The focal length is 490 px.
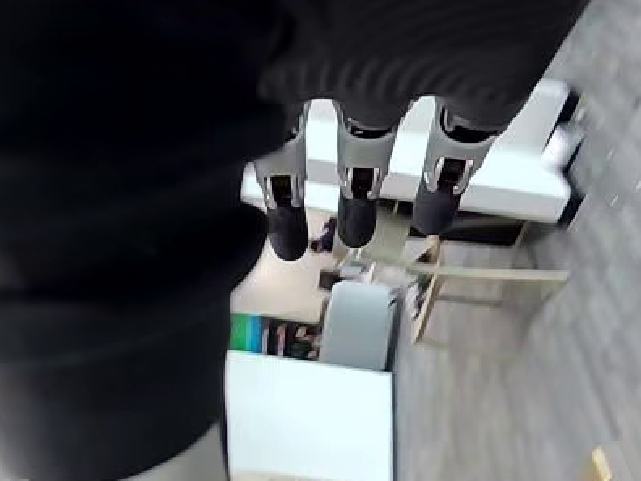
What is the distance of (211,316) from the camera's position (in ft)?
0.211

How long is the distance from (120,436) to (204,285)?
22mm

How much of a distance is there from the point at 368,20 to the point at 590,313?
1609 mm

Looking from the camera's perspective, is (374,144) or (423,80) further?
(374,144)

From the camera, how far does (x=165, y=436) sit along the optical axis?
0.064 m

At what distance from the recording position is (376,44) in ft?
0.218

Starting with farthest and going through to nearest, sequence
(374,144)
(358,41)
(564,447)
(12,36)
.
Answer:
(564,447) > (374,144) > (358,41) > (12,36)

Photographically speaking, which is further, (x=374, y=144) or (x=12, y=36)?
(x=374, y=144)

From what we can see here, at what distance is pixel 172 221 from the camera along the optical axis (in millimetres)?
54

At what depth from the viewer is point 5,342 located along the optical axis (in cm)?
5.2

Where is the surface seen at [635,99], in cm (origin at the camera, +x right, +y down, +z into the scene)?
(88.7, -39.6, 135.9)

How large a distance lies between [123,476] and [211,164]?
0.043 m

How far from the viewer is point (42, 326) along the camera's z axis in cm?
5.1

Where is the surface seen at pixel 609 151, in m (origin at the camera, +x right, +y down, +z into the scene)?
(0.876, -0.269, 1.456)

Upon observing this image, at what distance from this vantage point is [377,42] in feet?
0.217

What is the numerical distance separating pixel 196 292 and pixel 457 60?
0.163 ft

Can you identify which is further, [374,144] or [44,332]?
[374,144]

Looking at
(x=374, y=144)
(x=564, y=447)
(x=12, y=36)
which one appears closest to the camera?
(x=12, y=36)

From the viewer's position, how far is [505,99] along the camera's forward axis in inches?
3.58

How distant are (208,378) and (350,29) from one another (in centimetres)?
5.1

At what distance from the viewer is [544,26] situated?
71 millimetres

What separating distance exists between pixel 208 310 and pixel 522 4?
2.24 inches

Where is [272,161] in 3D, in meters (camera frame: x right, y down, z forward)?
(-0.013, -0.021, 0.131)
